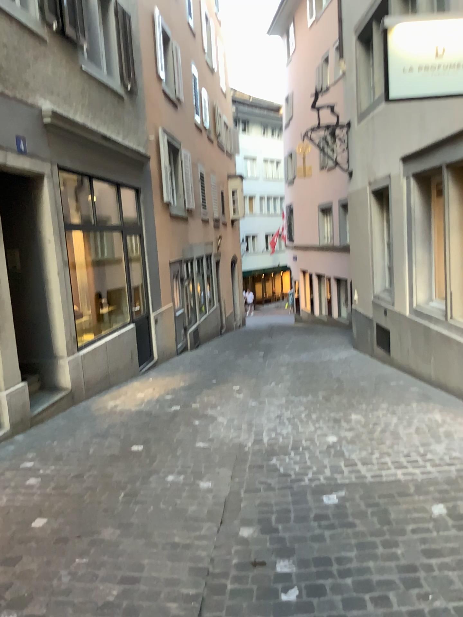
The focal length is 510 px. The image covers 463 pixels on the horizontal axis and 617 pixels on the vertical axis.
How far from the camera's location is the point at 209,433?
14.3ft

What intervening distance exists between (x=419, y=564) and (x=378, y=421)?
2.17 m

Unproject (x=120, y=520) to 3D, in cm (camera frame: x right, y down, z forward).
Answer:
(-61, 122, 284)

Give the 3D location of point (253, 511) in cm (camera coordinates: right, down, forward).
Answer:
(13, 118, 289)

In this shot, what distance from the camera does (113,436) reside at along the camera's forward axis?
436 cm

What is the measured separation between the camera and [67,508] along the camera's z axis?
3.01m

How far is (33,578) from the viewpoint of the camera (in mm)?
2297

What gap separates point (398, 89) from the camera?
12.9ft

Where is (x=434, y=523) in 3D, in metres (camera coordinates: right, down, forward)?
(1.03, 1.12, 2.59)

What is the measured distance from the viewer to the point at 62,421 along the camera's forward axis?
4.92 metres

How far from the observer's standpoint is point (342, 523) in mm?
2664

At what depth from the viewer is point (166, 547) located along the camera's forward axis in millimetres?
2543

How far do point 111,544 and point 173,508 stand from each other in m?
0.47

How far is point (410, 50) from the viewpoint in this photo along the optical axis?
12.3ft

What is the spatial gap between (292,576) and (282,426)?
2233 mm
